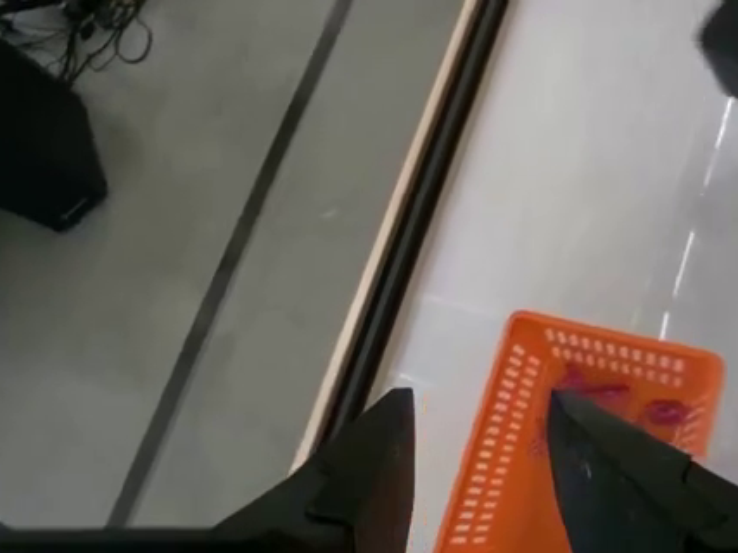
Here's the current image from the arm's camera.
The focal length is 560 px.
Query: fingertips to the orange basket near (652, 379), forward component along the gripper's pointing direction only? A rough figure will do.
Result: 193mm more.
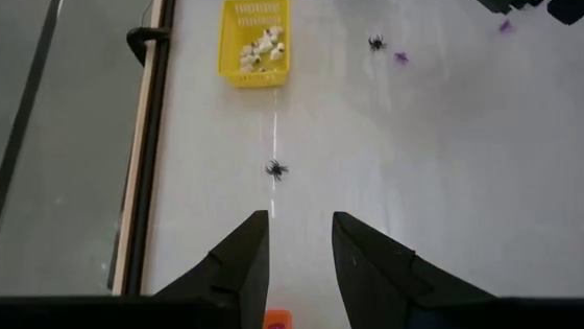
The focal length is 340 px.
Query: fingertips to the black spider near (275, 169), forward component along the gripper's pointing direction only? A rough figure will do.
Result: 391mm more.
